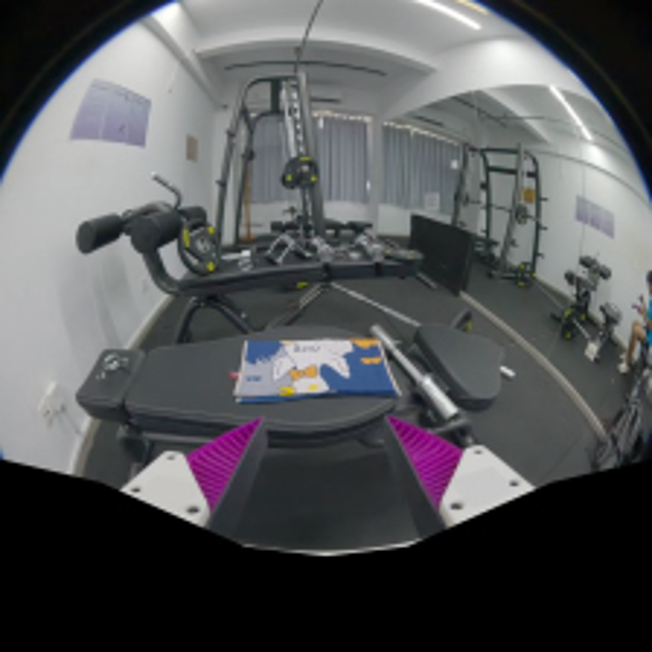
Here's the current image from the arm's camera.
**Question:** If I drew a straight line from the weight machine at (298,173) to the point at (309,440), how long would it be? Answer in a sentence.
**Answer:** The point at (309,440) lies at a distance from the weight machine at (298,173) of about 2.218 m.

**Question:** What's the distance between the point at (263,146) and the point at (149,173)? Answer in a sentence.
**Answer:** The distance separating the point at (263,146) and the point at (149,173) is roughly 3.224 m.

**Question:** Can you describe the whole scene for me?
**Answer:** This is a small gym with white walls, a dark floor and black padded benches, seen through a wide fisheye lens. A colorful folded cloth lies on the nearest bench, with a tall weight rack and grey curtains further back. A large mirror on the right reflects the room, and the gripper's purple-ribbed fingers show at the bottom.

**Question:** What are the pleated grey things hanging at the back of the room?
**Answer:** They are curtains.

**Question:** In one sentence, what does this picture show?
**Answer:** It shows a gripper facing a black padded bench with a colorful folded cloth on it in a gym full of exercise equipment.

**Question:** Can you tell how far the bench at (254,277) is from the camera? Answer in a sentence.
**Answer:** The bench at (254,277) is at a depth of 1.025 m.

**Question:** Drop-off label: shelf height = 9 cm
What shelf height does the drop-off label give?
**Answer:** The label gives a shelf height of 9 cm.

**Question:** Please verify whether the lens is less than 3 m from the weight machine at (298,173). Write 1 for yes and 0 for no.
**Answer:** 1

